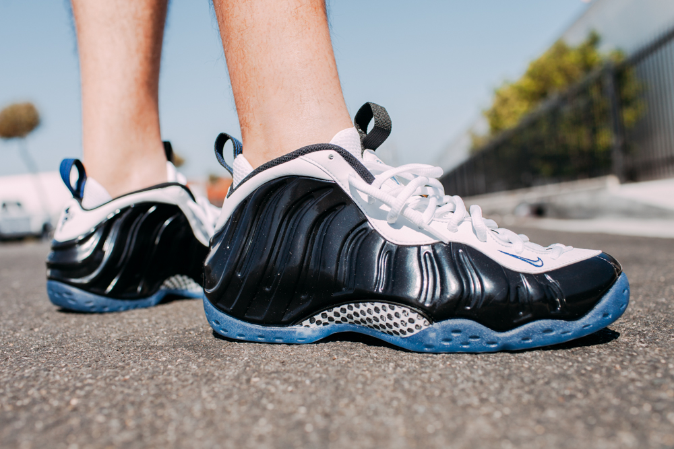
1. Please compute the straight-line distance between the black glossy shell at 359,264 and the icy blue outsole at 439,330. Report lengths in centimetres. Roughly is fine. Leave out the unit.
7
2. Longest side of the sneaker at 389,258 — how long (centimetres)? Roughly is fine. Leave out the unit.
30
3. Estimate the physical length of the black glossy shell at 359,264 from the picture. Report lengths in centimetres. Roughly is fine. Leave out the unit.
29
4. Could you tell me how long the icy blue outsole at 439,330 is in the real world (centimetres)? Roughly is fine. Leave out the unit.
27
